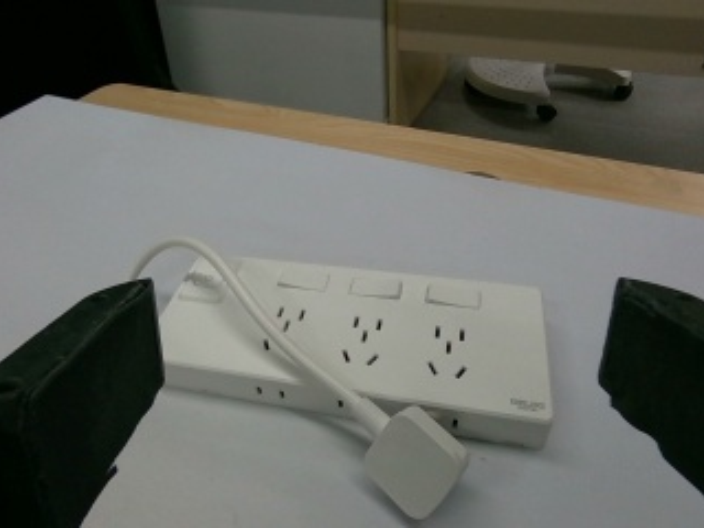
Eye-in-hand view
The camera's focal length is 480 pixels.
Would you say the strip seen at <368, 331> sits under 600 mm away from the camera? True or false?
True.

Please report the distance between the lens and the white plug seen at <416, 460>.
Around 199 mm.

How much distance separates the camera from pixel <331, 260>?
It's roughly 336 mm from the lens.

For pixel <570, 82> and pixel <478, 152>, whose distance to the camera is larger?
Pixel <570, 82> is deeper.

